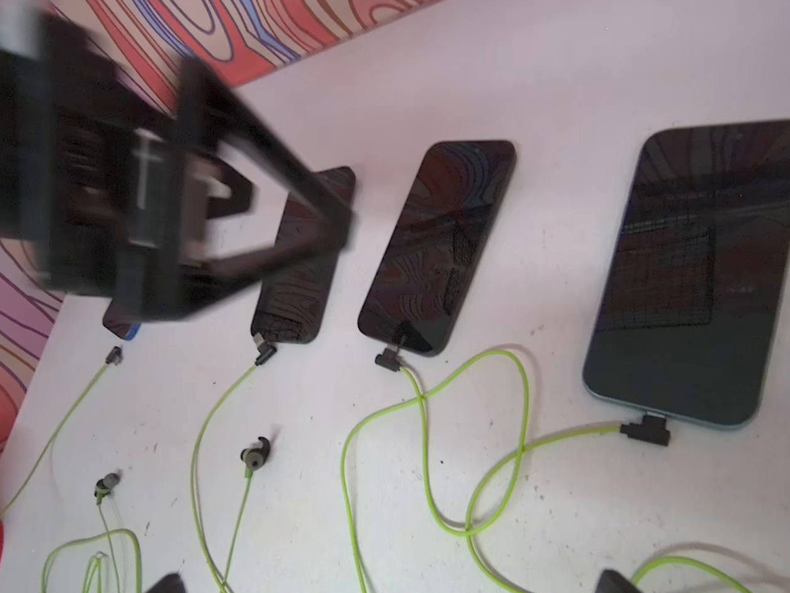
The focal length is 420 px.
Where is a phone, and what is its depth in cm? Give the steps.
Location: (696, 276)
Opposite edges: (665, 414), (724, 125)
Apparent size = √((724 - 665)² + (414 - 125)²) = 295 px
Real size ≈ 15.2 cm
Distance from the camera = focal length · real size / apparent size = 420 · 15.2 / 295 = 21.6 cm
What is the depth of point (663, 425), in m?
0.199
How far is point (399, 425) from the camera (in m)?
0.270
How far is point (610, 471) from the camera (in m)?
0.206
